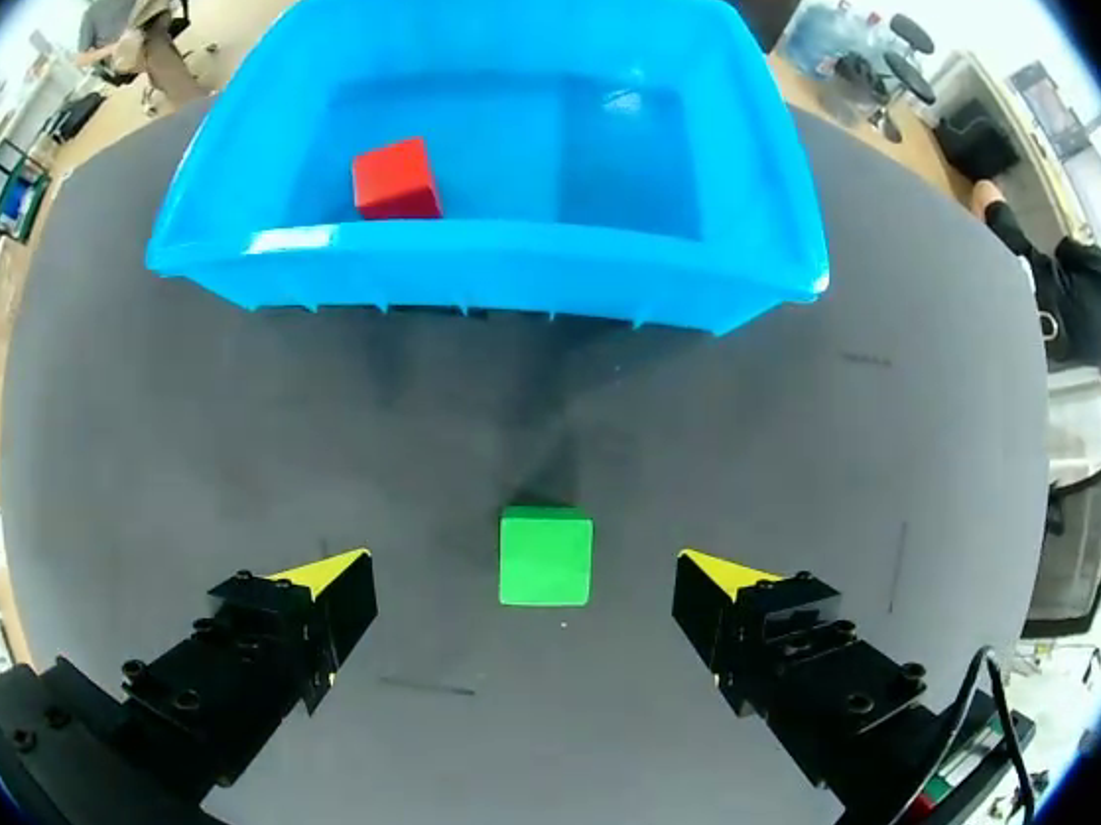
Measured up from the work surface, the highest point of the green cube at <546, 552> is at 0.029 meters.
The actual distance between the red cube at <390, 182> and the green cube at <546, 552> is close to 0.146 meters.
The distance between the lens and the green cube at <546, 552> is 0.128 meters.
